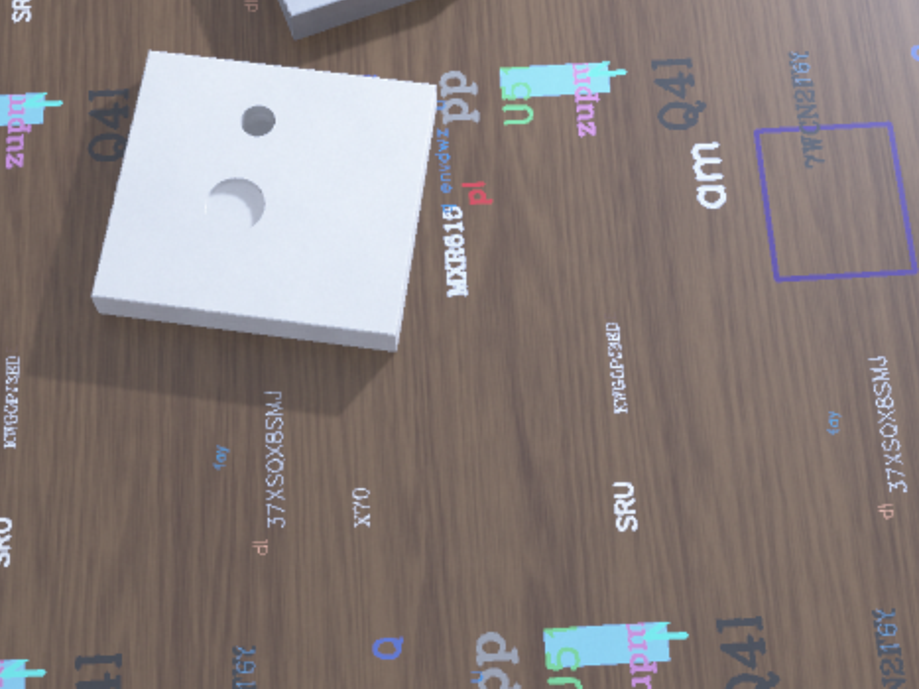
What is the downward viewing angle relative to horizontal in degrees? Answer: 69°.
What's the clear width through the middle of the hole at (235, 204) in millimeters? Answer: 21 millimeters.
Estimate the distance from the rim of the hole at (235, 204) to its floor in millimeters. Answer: 4 millimeters.
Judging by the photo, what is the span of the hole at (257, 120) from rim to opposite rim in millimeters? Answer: 13 millimeters.
